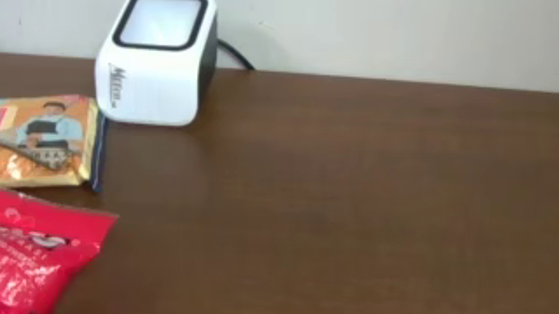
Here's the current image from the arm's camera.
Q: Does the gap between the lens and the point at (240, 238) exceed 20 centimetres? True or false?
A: true
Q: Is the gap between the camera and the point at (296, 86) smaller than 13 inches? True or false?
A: false
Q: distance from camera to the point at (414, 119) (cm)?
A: 54.2 centimetres
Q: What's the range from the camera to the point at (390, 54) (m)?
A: 0.624 metres
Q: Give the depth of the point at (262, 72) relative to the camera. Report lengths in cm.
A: 63.2 centimetres
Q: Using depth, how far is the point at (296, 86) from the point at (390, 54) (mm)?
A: 115 millimetres
